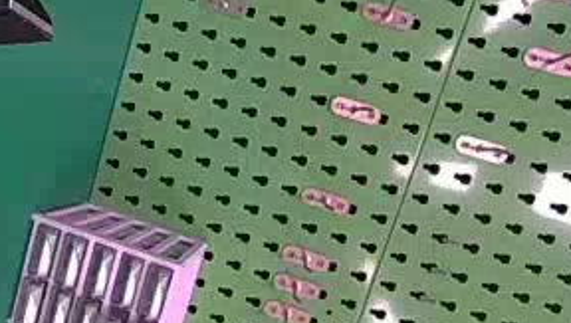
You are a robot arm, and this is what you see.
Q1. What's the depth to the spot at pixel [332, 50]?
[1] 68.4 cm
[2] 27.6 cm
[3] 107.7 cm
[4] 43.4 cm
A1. [1] 68.4 cm

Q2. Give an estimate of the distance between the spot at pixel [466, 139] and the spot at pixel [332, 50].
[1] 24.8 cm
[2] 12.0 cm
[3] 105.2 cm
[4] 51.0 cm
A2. [1] 24.8 cm

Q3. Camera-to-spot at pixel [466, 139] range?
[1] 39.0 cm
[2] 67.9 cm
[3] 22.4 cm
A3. [2] 67.9 cm

